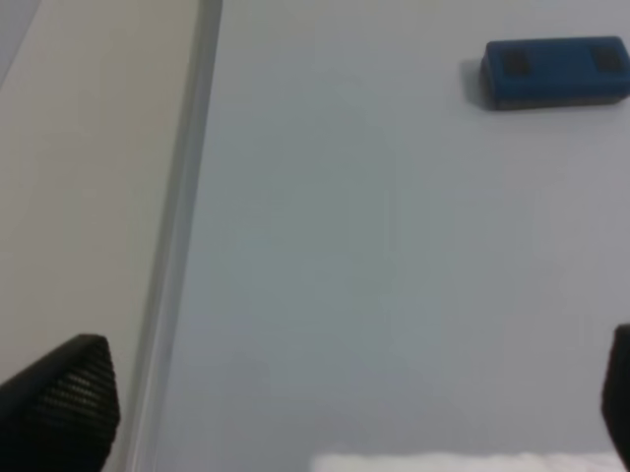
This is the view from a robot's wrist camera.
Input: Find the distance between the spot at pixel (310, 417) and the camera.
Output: It's 36.2 centimetres away.
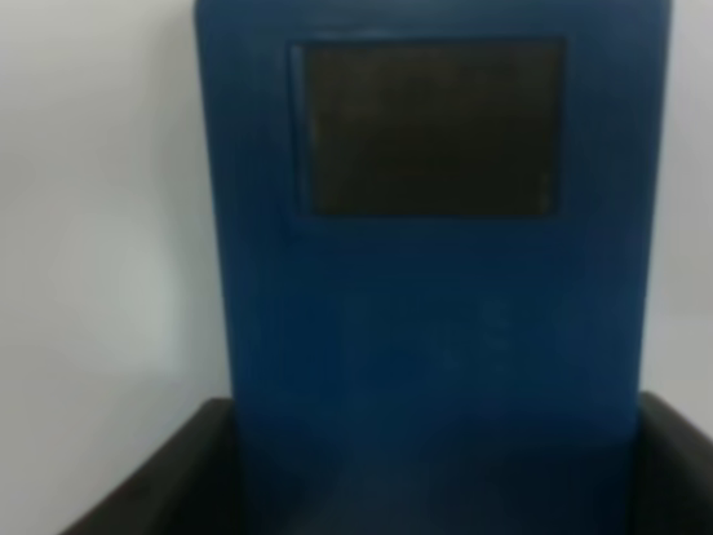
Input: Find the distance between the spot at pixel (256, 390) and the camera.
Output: It's 10.3 centimetres away.
